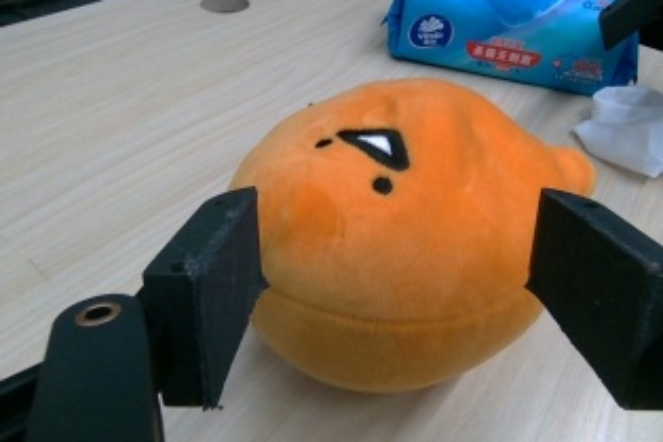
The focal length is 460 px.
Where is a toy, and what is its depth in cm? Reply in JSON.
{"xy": [395, 197], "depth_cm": 13.2}
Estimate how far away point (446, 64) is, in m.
0.390
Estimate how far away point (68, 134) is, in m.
0.295
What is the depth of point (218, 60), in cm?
37.9
